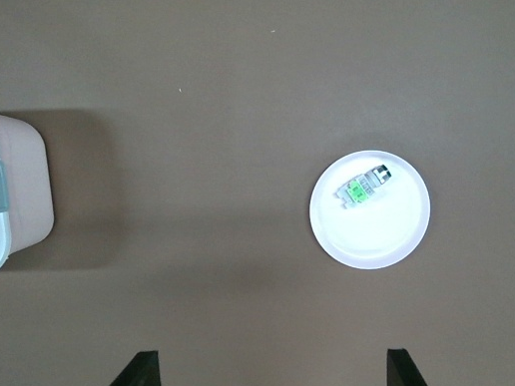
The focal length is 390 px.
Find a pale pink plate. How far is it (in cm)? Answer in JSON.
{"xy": [376, 235], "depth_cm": 61.1}
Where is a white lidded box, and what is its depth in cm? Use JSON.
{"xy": [7, 191], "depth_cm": 48.2}
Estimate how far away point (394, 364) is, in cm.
13.7
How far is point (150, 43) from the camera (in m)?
0.58
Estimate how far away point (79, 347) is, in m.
0.66
